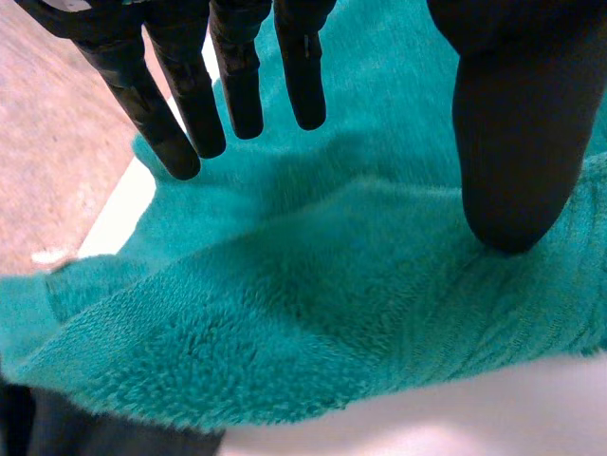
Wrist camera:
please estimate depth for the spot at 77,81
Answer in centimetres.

45.2 centimetres

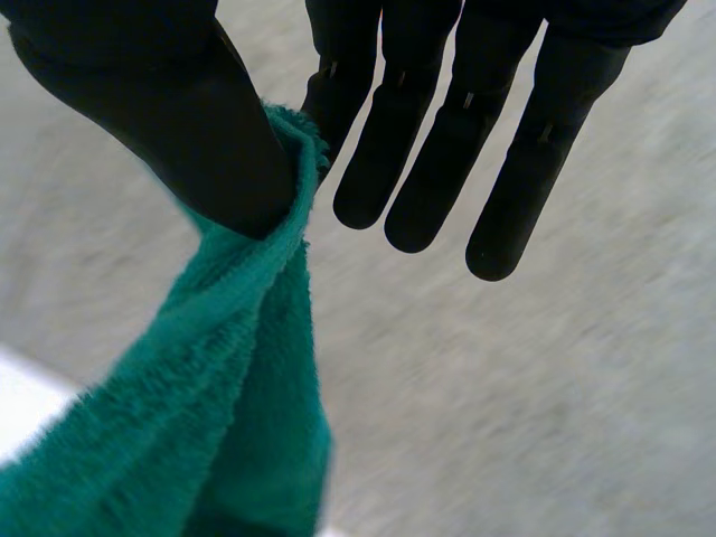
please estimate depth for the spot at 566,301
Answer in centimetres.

54.6 centimetres

